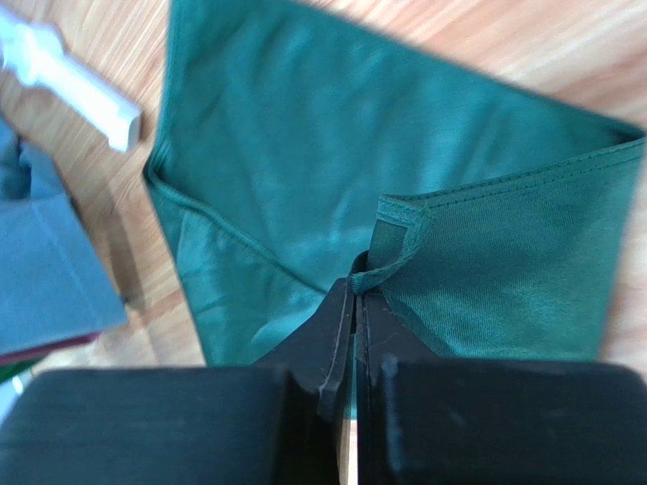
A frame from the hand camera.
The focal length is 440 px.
Question: How much farther from the camera is the spot at pixel (421, 31) than the spot at pixel (621, 244)?
A. 0.044 metres
B. 0.012 metres
C. 0.023 metres
Answer: A. 0.044 metres

Question: Given the spot at pixel (58, 175) and the spot at pixel (331, 79), return the one closer to the camera.
A. the spot at pixel (331, 79)
B. the spot at pixel (58, 175)
Answer: A. the spot at pixel (331, 79)

Question: If you measured from the camera, would the spot at pixel (416, 44) or the spot at pixel (257, 178) be closer?
A. the spot at pixel (257, 178)
B. the spot at pixel (416, 44)
Answer: B. the spot at pixel (416, 44)

Question: The spot at pixel (225, 149) is how far from the camera?
A. 0.322 metres
B. 0.224 metres
Answer: A. 0.322 metres

